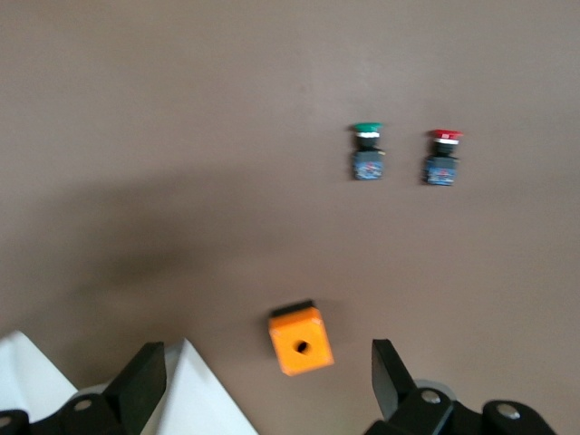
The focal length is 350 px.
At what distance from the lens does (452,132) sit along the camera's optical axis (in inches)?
19.46

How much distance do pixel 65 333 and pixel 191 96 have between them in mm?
412

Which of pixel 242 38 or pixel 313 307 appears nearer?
pixel 242 38

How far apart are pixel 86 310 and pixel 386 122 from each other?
53.2cm

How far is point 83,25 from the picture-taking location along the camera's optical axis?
17.49 inches

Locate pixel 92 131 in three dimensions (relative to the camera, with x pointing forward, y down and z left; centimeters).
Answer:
(47.5, -11.9, 27.2)

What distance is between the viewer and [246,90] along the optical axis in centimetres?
47.9

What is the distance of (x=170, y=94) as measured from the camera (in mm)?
472

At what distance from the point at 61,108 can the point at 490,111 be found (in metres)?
0.604

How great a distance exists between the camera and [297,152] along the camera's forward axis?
505mm

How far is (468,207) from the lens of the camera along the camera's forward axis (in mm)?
546

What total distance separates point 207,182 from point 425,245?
1.148ft

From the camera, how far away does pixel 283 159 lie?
50.5cm

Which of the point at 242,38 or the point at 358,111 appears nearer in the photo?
the point at 242,38

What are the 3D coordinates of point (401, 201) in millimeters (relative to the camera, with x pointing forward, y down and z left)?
(535, -26, -167)

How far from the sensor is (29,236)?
502mm

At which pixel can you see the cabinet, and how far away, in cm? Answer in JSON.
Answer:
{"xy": [196, 390], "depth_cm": 49.1}

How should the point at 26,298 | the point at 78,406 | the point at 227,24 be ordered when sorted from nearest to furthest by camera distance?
1. the point at 78,406
2. the point at 227,24
3. the point at 26,298
